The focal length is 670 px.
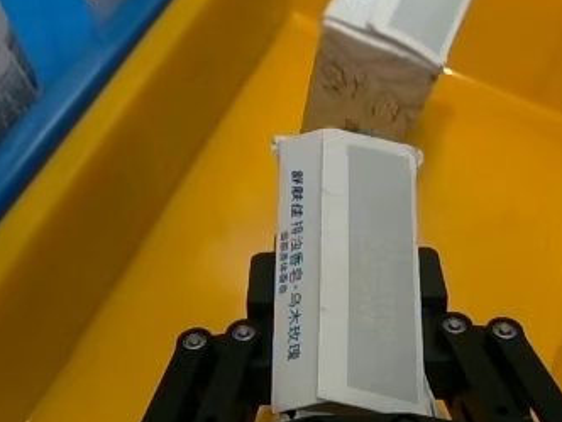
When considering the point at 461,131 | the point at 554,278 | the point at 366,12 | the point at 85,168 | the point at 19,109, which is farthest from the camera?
the point at 461,131

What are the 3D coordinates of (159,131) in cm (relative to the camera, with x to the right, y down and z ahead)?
(-4.1, -2.7, 23.0)

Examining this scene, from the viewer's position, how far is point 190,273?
0.826 feet

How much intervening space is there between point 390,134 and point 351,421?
0.104m

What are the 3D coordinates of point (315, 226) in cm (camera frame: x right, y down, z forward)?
(0.8, 0.3, 14.7)

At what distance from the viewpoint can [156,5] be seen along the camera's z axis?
0.736 ft

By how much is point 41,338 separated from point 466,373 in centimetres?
13.4

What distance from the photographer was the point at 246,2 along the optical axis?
10.15 inches

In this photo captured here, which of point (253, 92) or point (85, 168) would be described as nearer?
point (85, 168)

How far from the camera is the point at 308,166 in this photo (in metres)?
0.153

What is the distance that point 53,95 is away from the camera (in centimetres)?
20.4

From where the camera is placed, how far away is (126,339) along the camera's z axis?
9.46 inches

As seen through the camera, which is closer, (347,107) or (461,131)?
(347,107)

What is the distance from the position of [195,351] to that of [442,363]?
0.181 feet

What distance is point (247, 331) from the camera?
0.153 m

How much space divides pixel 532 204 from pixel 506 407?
0.494 ft

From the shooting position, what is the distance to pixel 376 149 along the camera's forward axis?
15.4 cm

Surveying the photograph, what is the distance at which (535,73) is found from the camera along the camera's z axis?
0.269 m

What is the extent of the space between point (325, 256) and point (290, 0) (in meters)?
0.187

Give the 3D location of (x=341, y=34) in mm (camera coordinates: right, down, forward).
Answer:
(16, -47, 176)

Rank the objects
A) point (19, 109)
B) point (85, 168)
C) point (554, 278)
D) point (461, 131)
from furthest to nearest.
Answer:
point (461, 131) > point (554, 278) > point (19, 109) > point (85, 168)

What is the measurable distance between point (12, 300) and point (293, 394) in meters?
0.091

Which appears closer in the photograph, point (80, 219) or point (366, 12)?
point (366, 12)
